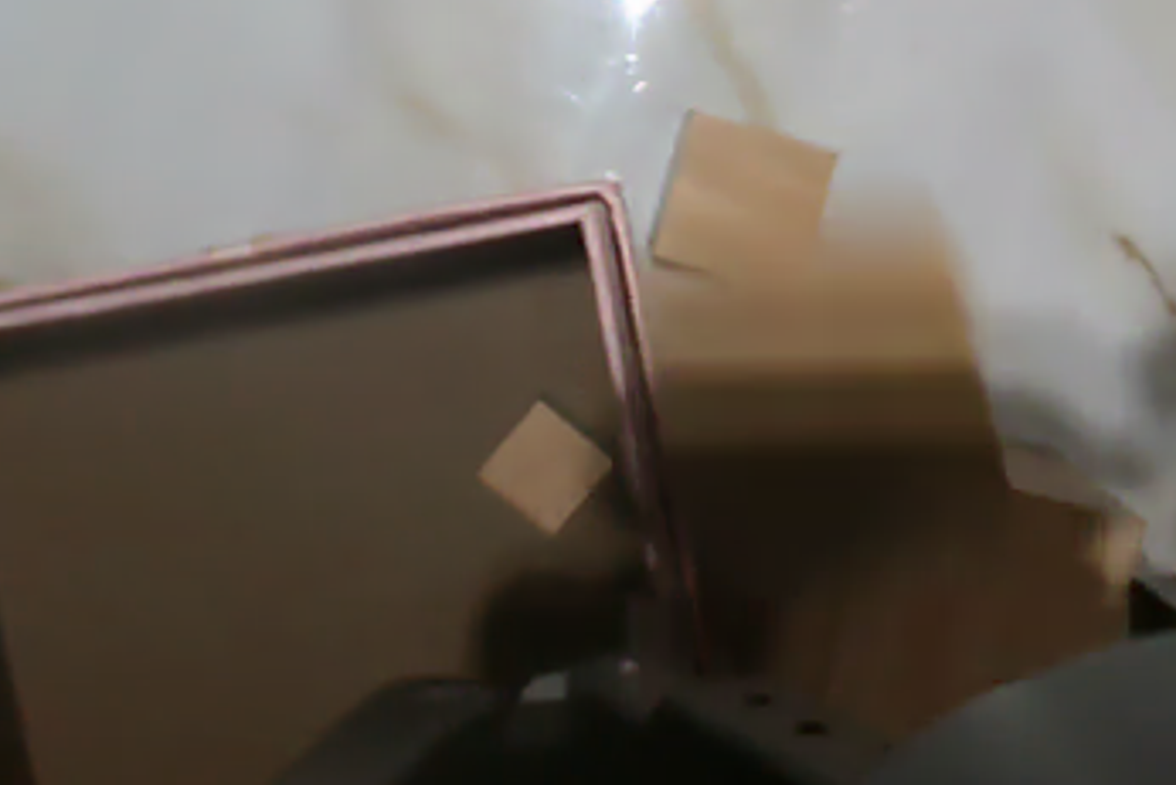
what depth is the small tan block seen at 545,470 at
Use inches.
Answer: 12 inches
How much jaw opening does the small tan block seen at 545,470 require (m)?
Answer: 0.02 metres
